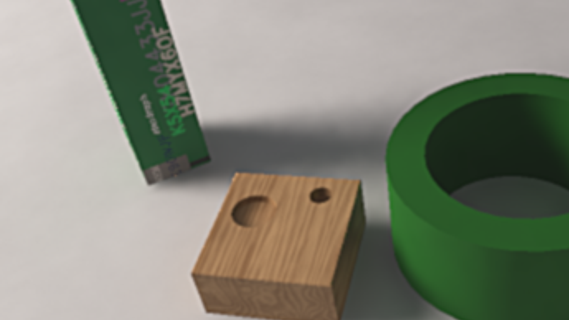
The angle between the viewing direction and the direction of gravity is 51 degrees.
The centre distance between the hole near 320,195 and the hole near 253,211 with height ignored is 1.2 inches.
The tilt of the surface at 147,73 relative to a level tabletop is 90 degrees.
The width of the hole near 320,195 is 0.4 inches.
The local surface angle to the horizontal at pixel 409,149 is 0 degrees.
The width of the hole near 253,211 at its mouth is 0.8 inches.
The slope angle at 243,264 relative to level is 0 degrees.
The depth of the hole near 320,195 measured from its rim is 0.2 inches.
